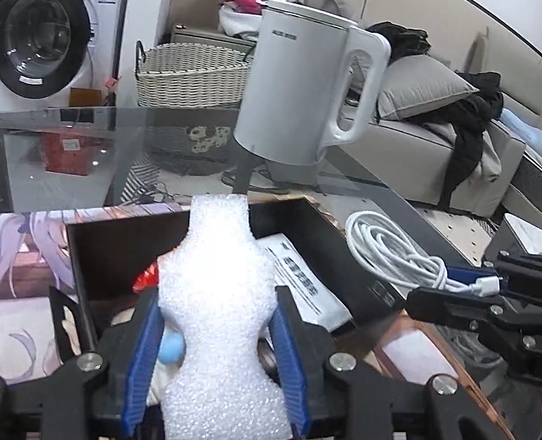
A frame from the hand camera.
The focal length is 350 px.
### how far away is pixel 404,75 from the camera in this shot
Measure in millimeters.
The camera is 1372 mm from pixel 404,75.

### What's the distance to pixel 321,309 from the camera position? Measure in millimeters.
Roughly 231 mm from the viewpoint.

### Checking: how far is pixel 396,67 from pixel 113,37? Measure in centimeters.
Looks like 121.3 cm.

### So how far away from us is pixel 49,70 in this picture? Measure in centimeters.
101.5 cm, roughly.

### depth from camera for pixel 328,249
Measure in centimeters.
It's about 26.2 cm away.

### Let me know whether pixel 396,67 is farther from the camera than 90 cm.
Yes.

